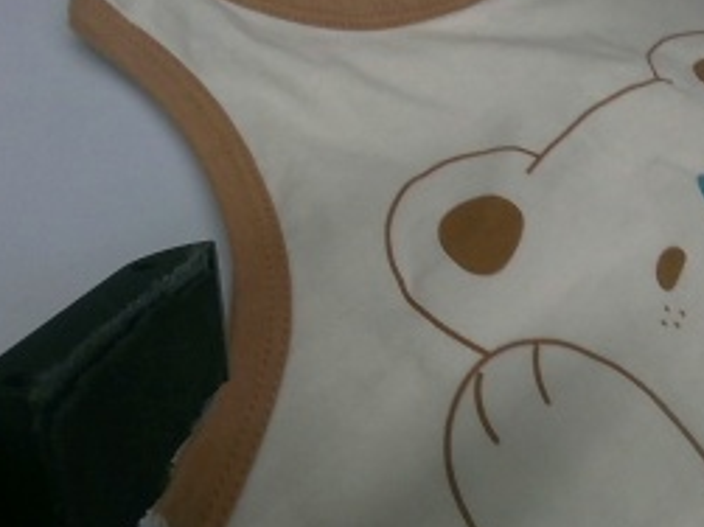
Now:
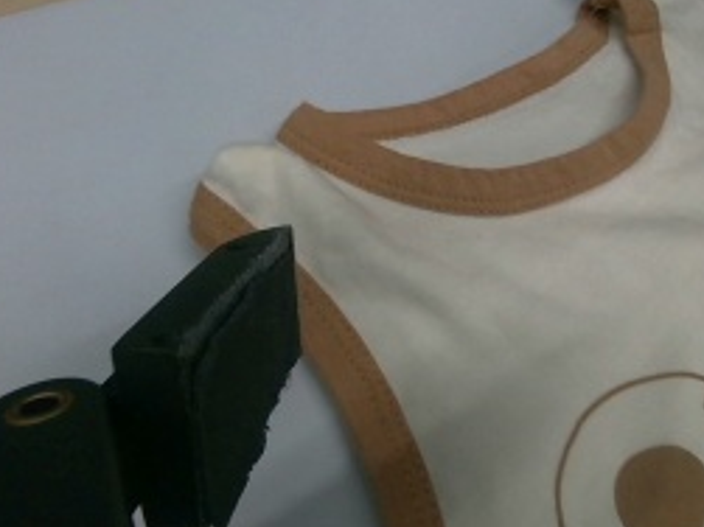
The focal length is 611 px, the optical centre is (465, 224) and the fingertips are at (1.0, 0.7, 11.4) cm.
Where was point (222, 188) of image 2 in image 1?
out of view
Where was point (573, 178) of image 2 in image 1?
[428, 1]
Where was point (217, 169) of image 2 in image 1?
out of view
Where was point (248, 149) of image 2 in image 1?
out of view
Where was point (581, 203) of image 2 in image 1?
[437, 25]
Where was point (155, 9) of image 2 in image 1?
out of view
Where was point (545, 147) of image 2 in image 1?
out of view
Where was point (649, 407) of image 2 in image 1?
[479, 171]
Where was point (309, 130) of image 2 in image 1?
out of view
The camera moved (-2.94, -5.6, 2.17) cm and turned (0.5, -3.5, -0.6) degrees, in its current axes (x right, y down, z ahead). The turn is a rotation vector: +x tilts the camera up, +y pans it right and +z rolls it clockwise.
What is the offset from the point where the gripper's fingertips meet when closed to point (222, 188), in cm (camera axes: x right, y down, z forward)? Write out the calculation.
Same point in image 1: out of view, so can't triangulate
Estimated depth ≈ 14.8 cm
Right of the camera = (x - centre x) * depth / focal length = (222 - 465) * 14.8 / 611 = -5.9 cm
Down from the camera = (y - centre y) * depth / focal length = (188 - 224) * 14.8 / 611 = -0.9 cm
From the fingertips = (right, down, depth) - fingertips = (-5.9, -0.9, 14.8) - (1.0, 0.7, 11.4) = (-6.9, -1.6, 3.4) cm
Would closing now pinch that exact spot? no
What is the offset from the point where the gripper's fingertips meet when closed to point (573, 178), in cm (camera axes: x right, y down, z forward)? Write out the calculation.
Same point in image 1: (428, 1)
Lens distortion: small
Corrected for the turn = (428, 1) rotated by (-0.5, 3.5, 0.6) degrees = (468, 7)
Shift in y = 7 - 178 = -171 px
Pixels from centre = 7 - 224 = -217 px
Depth = (focal length * move down - pixels from centre * move ahead) / shift = (611 * (-5.6) - (-217) * 2.17) / (-171) = (-3421.6 - (-470.89)) / (-171) = -2950.71 / (-171) = 17.3 cm
Right of the camera = (x - centre x) * depth / focal length = (573 - 465) * 17.3 / 611 = 3.1 cm
Down from the camera = (y - centre y) * depth / focal length = (178 - 224) * 17.3 / 611 = -1.3 cm
From the fingertips = (right, down, depth) - fingertips = (3.1, -1.3, 17.3) - (1.0, 0.7, 11.4) = (2.1, -2.0, 5.9) cm
Would closing now pinch that exact spot? no
